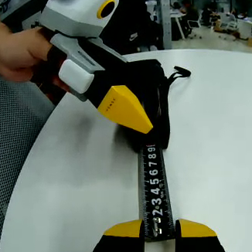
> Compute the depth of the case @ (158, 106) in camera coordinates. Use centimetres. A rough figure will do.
Around 16 centimetres
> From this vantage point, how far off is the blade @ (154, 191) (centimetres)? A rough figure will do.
Around 13 centimetres
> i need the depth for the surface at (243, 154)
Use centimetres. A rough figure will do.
Around 14 centimetres
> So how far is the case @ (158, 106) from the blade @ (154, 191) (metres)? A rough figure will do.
Around 0.08 metres
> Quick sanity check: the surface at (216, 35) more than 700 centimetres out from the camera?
No
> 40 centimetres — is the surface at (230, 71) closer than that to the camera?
Yes
